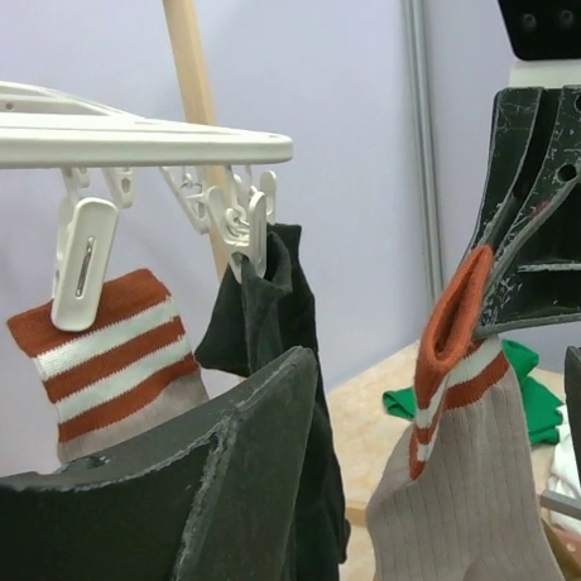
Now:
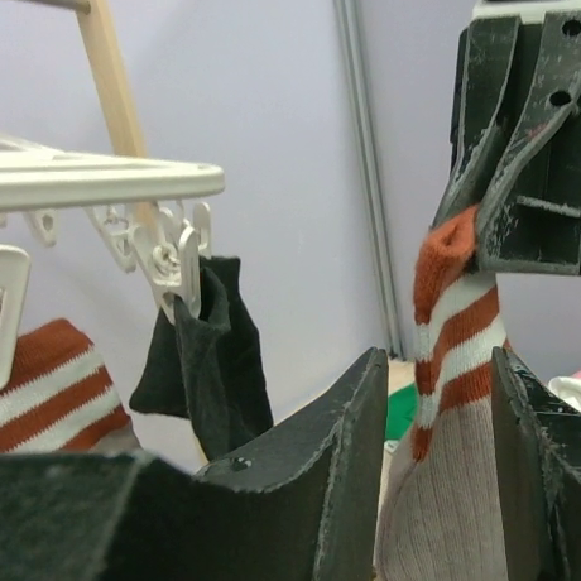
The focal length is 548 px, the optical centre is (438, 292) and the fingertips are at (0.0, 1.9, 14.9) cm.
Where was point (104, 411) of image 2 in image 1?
[175, 357]
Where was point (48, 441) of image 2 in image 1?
[125, 379]
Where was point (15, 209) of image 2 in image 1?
[103, 165]
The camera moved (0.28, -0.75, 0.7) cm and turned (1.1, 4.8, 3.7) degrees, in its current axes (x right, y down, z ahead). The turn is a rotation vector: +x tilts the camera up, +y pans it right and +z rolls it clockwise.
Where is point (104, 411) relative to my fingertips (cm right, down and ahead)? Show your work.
Same point in image 1: (175, 357)
Lens distortion: small
Without the rotation = (175, 357) rotated by (-1.1, -4.8, -3.7) degrees = (121, 390)
Shift in y = 390 − 411 = -21 px
Pixels from centre = 390 − 292 = 98 px
Depth = (focal length × move down − pixels from centre × move ahead) ÷ shift = (548 × (-0.75) − 98 × 0.7) ÷ (-21) = (-411 − 68.6) ÷ (-21) = -479.6 ÷ (-21) = 22.8 cm
Right of the camera = (x − centre x) × depth ÷ focal length = (104 − 438) × 22.8 ÷ 548 = -13.9 cm
Down from the camera = (y − centre y) × depth ÷ focal length = (411 − 292) × 22.8 ÷ 548 = 5.0 cm
Offset = (right, down, depth) − fingertips = (-13.9, 5.0, 22.8) − (0.0, 1.9, 14.9) = (-13.9, 3.1, 7.9) cm
Between the fingers? no
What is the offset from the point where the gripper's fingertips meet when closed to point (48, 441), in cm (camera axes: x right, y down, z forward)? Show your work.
Same point in image 1: (125, 379)
Lens distortion: small
Without the rotation = (125, 379) rotated by (-1.1, -4.8, -3.7) degrees = (67, 418)
Shift in y = 418 − 441 = -23 px
Pixels from centre = 418 − 292 = 126 px
Depth = (focal length × move down − pixels from centre × move ahead) ÷ shift = (548 × (-0.75) − 126 × 0.7) ÷ (-23) = (-411 − 88.2) ÷ (-23) = -499.2 ÷ (-23) = 21.7 cm
Right of the camera ≈ -15.7 cm
Down from the camera ≈ 6.0 cm
Offset = (right, down, depth) − fingertips = (-15.7, 6.0, 21.7) − (0.0, 1.9, 14.9) = (-15.7, 4.1, 6.8) cm
Between the fingers? no
